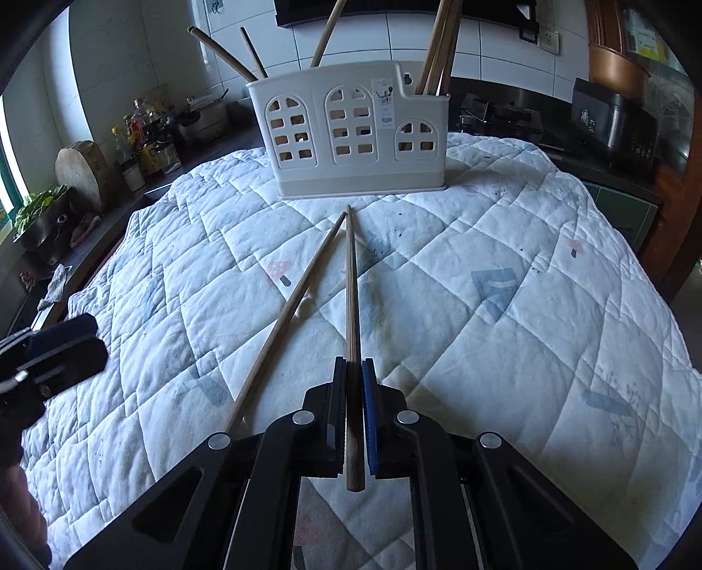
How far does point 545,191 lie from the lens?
0.835 feet

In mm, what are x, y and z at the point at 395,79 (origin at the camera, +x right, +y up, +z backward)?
(41, 193, -177)

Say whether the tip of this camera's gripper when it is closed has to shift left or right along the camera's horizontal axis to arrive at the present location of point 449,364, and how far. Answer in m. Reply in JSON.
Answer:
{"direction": "right", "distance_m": 0.054}

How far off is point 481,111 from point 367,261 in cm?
70.2

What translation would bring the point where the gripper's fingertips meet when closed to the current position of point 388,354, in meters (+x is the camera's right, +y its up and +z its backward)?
(0.021, 0.005, -0.021)

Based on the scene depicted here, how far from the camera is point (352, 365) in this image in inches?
4.95

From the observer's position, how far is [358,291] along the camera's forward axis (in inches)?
7.24

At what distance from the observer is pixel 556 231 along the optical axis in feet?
0.668

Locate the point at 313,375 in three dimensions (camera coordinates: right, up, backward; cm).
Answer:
(-2.1, -4.3, -14.6)

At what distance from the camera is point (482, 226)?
0.217m

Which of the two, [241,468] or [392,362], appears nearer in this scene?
[241,468]

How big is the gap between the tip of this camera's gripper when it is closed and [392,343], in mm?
37

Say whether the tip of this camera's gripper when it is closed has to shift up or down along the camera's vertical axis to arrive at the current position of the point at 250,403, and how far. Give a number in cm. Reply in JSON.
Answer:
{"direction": "down", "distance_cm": 2.3}

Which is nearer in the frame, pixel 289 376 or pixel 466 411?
pixel 466 411

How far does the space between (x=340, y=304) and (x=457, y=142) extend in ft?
1.243

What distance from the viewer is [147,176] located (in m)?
0.646

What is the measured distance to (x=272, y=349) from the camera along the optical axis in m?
0.157

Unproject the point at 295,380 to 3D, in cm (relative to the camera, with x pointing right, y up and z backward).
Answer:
(-3.1, -4.6, -14.5)

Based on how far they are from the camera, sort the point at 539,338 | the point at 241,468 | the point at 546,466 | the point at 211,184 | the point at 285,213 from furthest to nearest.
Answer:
the point at 211,184
the point at 285,213
the point at 539,338
the point at 546,466
the point at 241,468

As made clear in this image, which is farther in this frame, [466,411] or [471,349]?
[471,349]

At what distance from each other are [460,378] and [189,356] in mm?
176

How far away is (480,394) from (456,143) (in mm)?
409

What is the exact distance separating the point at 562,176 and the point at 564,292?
262 mm

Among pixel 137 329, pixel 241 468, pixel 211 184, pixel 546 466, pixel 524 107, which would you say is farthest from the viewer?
pixel 524 107

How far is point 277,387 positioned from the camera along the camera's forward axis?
0.470ft

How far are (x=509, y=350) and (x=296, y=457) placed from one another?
13.3 centimetres

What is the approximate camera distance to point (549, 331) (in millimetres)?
141
